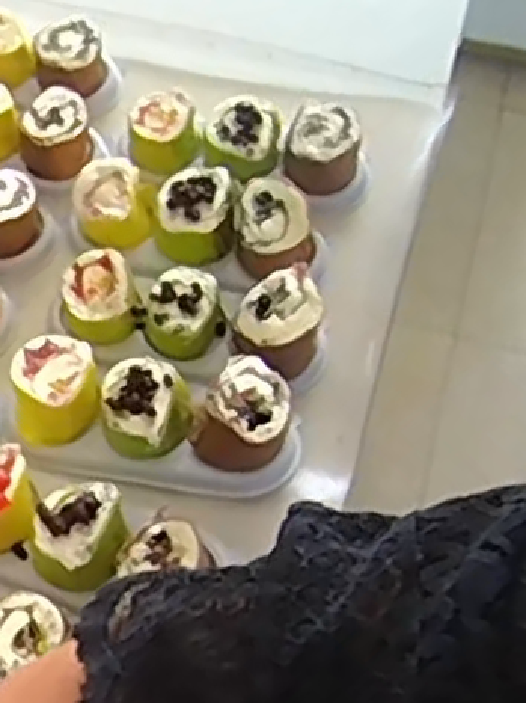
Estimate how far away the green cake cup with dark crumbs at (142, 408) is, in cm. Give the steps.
Opposite edges: (147, 357), (147, 458)
True span ≈ 7.0 cm
Apparent span = 458 - 357 = 101 px
Focal length ≈ 1030 px
Depth = focal length · true span / apparent span = 1030 · 7.0 / 101 = 71.4 cm
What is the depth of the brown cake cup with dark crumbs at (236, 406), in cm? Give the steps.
Opposite edges: (241, 354), (241, 472)
True span ≈ 8.1 cm
Apparent span = 472 - 354 = 118 px
Depth = focal length · true span / apparent span = 1030 · 8.1 / 118 = 70.7 cm
